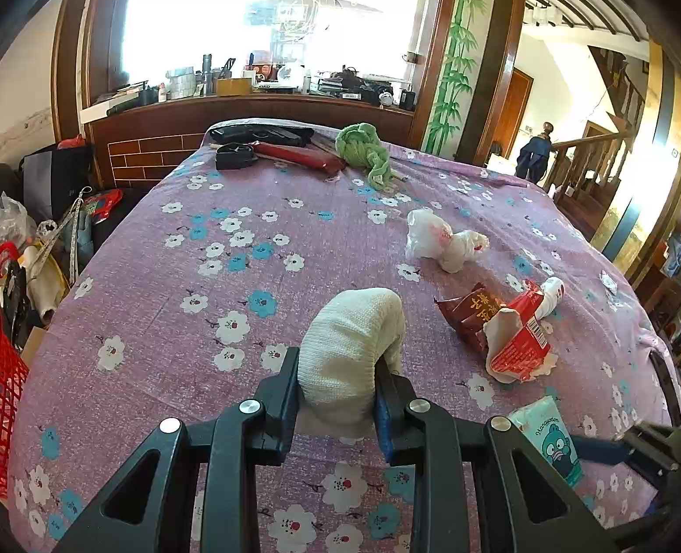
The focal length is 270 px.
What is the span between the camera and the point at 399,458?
0.064 m

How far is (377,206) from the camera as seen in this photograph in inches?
12.77

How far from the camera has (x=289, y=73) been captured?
60.7cm

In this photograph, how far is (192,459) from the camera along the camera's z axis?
0.194 ft

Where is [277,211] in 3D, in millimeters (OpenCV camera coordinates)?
(-67, -70, 277)

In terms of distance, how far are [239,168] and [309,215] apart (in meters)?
0.173

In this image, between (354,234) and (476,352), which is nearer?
(476,352)

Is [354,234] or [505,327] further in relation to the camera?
[354,234]

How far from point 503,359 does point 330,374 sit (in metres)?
0.139

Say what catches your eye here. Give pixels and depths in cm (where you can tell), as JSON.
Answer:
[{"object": "red basket", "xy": [1, 388]}, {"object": "green cloth", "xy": [365, 150], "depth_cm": 39.7}, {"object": "purple flowered tablecloth", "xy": [183, 264], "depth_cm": 19.6}, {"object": "dark red box", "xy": [299, 155], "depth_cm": 37.3}, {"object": "wooden counter", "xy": [249, 107], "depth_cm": 60.8}, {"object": "brown snack wrapper", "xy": [468, 318], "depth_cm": 16.9}]

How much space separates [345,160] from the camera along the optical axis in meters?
0.417

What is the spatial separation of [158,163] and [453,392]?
98.1 cm

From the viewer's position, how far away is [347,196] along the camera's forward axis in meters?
0.329

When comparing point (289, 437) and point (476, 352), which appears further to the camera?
point (476, 352)

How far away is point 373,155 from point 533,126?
511.5 centimetres

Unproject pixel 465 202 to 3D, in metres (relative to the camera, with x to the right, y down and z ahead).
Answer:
(0.203, -0.121, 0.394)

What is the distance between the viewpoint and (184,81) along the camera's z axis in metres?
0.584

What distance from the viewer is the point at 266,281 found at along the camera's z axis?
0.200 metres
